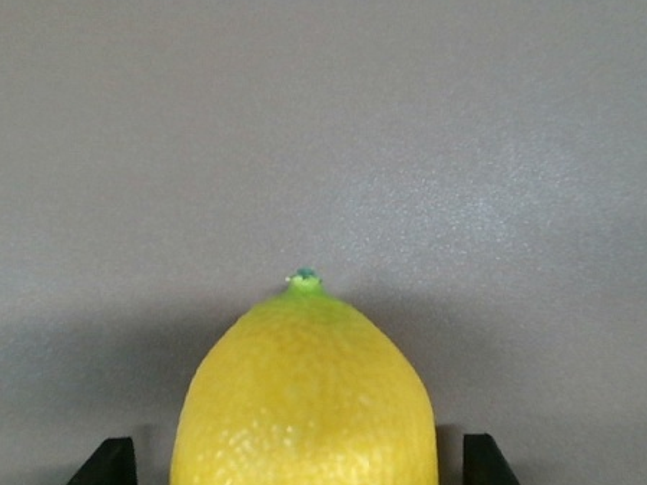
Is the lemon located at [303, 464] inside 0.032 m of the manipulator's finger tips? No.
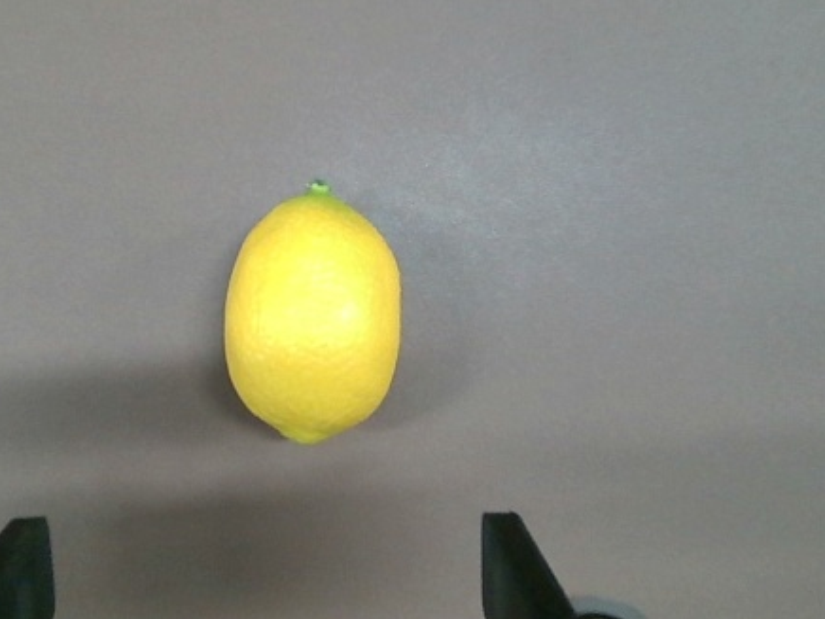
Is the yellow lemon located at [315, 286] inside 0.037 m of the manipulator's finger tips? No.
